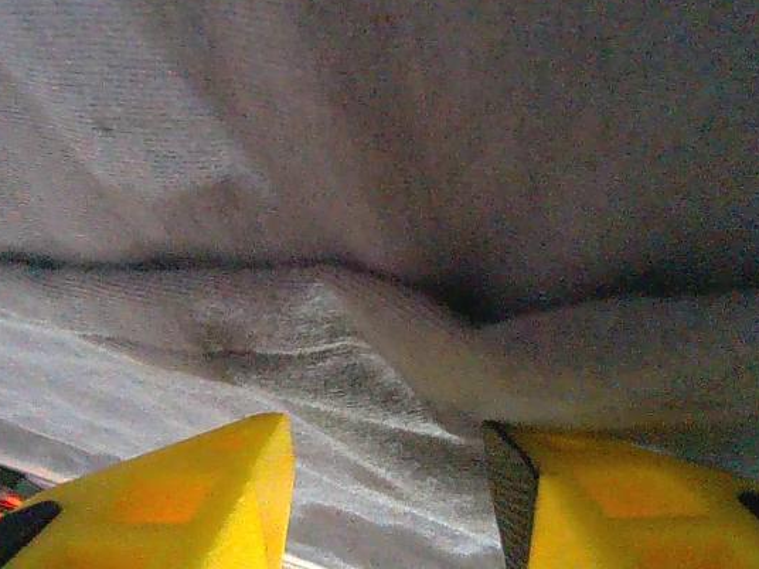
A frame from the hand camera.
<question>Which way is the t-shirt near (435, 102) from the hand, and how far along each of the hand's axes? No need to be exact.</question>
<answer>Right: 0 centimeters; up: 6 centimeters; back: 1 centimeter.</answer>
